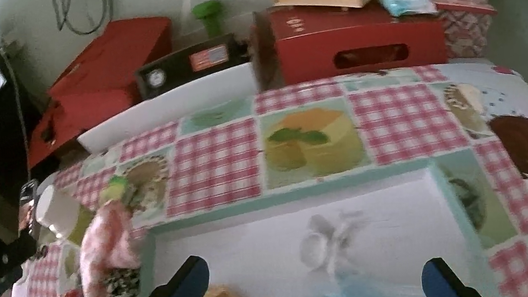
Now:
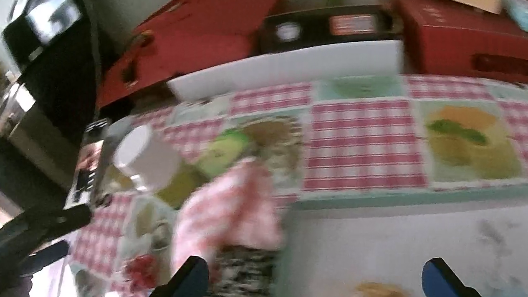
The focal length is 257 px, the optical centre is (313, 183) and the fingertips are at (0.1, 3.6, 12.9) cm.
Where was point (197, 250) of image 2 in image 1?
[89, 275]
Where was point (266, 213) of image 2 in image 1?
[124, 239]
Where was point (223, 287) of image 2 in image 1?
out of view
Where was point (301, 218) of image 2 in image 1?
[159, 240]
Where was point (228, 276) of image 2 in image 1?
[109, 291]
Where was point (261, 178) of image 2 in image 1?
[121, 213]
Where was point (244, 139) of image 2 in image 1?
[125, 183]
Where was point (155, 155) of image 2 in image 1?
[59, 208]
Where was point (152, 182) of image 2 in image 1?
[63, 230]
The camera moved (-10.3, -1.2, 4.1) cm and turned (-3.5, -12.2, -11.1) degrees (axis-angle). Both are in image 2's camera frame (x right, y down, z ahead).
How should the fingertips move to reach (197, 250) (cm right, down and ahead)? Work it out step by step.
In image 1: (89, 275)
Lens distortion: too large to triangulate
Depth ≈ 17.2 cm
Right of the camera ≈ -8.5 cm
Down from the camera ≈ 4.9 cm
From the fingertips = (right, down, depth) - fingertips = (-8.5, 4.9, 17.2) - (0.1, 3.6, 12.9) = (-8.6, 1.3, 4.3) cm
Between the fingers? no
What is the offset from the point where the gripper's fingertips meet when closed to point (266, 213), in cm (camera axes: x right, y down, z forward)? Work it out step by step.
In image 1: (124, 239)
Lens distortion: too large to triangulate
Depth ≈ 18.0 cm
Right of the camera = (x - centre x) * depth / focal length = (266 - 313) * 18.0 / 257 = -3.3 cm
Down from the camera = (y - centre y) * depth / focal length = (213 - 183) * 18.0 / 257 = 2.1 cm
From the fingertips = (right, down, depth) - fingertips = (-3.3, 2.1, 18.0) - (0.1, 3.6, 12.9) = (-3.4, -1.5, 5.1) cm
Between the fingers? no
